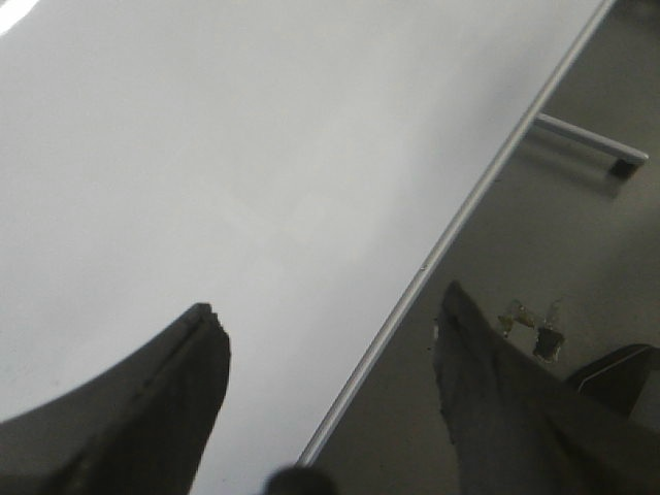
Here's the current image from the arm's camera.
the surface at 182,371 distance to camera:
9.1 centimetres
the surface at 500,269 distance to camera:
117.4 centimetres
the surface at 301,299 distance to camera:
41.7 centimetres
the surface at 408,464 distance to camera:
104.6 centimetres
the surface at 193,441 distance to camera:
9.9 centimetres
